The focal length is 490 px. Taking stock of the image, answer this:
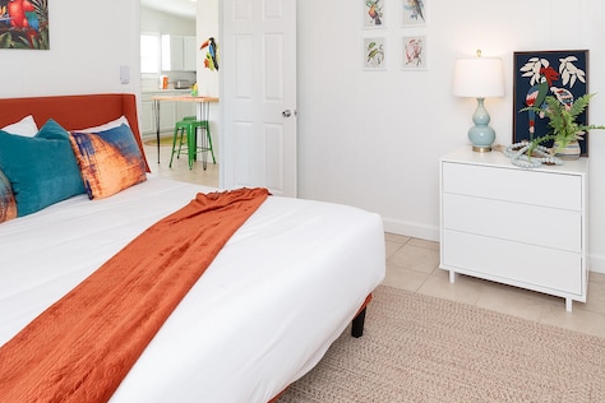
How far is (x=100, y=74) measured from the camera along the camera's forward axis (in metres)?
3.53

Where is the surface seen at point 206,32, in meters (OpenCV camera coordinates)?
(-1.34, -2.38, 7.09)

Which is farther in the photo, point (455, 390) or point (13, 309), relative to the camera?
point (455, 390)

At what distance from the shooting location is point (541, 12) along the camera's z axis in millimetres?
3090

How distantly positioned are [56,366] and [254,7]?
3836 mm

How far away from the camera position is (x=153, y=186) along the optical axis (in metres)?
2.93

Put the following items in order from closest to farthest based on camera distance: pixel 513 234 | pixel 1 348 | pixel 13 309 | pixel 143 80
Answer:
pixel 1 348 → pixel 13 309 → pixel 513 234 → pixel 143 80

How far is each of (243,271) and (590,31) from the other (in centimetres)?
270

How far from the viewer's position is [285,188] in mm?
4381

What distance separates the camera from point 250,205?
2.33 metres

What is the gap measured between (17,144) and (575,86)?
122 inches

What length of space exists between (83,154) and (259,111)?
204 cm

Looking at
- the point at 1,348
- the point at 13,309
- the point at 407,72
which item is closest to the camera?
the point at 1,348

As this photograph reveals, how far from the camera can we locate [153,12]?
32.8 ft

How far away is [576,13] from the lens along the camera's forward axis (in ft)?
9.70

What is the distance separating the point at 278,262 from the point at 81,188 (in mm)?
1469

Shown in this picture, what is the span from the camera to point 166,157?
7.81 metres

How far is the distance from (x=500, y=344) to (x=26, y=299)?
196 centimetres

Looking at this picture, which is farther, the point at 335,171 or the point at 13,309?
the point at 335,171

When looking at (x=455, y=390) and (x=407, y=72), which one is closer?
(x=455, y=390)

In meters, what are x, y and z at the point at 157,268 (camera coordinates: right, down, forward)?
(-0.46, 0.22, 1.61)

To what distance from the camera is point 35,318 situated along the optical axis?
1328mm

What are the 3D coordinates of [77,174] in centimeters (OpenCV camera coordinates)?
(-114, -14, 262)
